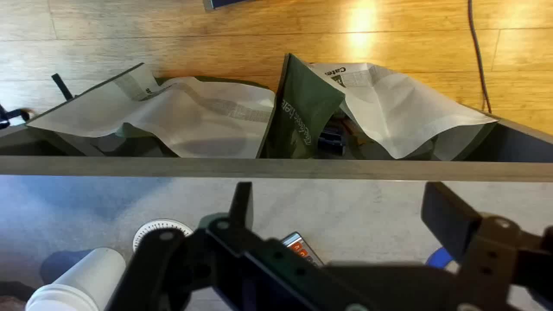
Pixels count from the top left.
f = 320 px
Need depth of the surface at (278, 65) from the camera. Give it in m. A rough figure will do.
1.18 metres
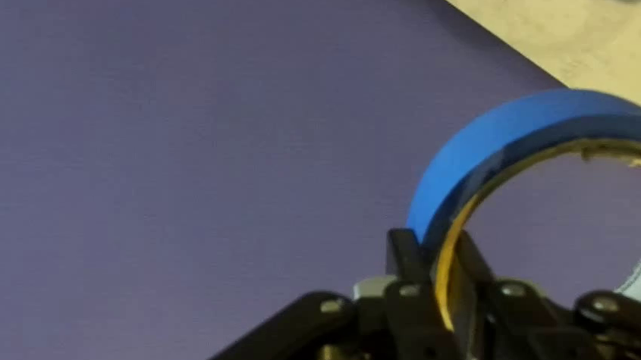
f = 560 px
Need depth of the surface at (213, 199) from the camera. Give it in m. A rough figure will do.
0.37 metres
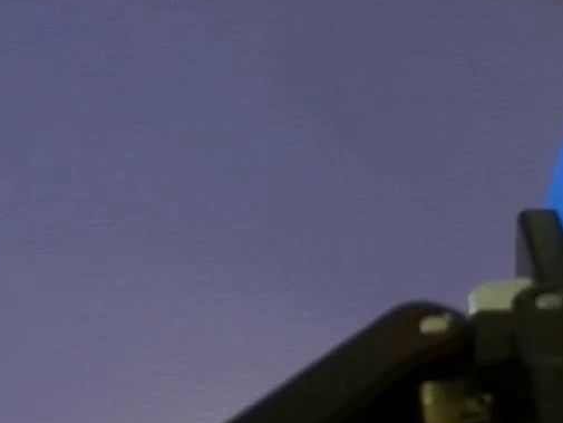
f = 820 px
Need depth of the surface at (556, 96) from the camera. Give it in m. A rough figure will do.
0.35 metres
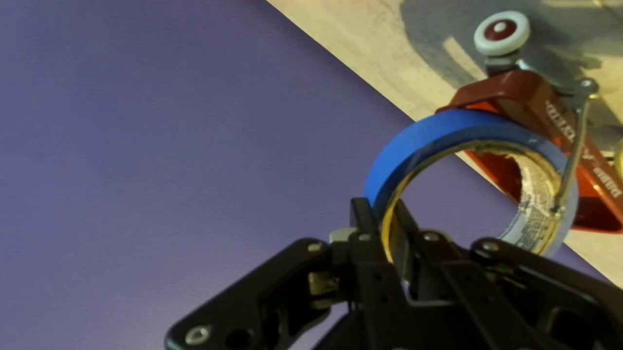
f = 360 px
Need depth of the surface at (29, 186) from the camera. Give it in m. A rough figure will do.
0.34 metres
